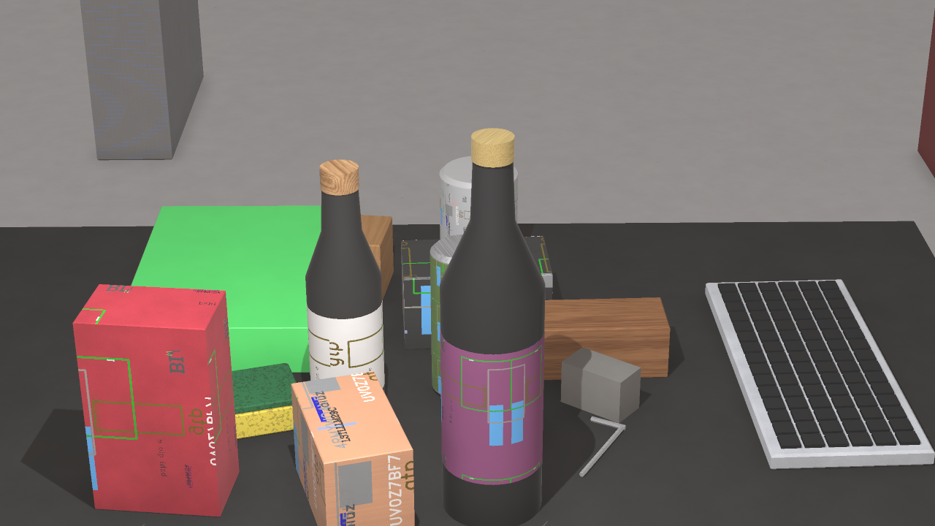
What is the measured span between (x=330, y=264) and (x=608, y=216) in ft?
8.493

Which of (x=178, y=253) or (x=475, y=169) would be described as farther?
(x=178, y=253)

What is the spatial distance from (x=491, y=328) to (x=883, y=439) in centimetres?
36.2

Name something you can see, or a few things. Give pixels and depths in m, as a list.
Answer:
- keyboard (814, 377): 1.449 m
- block (600, 384): 1.413 m

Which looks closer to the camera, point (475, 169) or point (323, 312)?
point (475, 169)

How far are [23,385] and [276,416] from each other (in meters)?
0.241

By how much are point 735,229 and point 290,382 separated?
1.810 feet

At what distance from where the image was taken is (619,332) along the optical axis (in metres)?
1.461

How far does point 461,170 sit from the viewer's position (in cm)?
161.2

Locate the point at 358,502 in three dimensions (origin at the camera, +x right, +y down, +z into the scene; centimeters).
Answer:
(-7.9, 17.4, 124.4)

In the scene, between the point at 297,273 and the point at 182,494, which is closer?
the point at 182,494

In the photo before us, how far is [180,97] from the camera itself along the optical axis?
4.310 metres

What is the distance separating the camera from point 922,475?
134.4 cm

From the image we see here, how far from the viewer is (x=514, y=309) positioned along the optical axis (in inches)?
47.36

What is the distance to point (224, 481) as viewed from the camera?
4.282 ft

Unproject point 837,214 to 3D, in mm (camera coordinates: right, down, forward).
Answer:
(837, -110, 3883)

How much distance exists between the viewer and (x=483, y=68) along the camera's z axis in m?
4.760

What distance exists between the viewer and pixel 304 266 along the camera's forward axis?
1.579 m
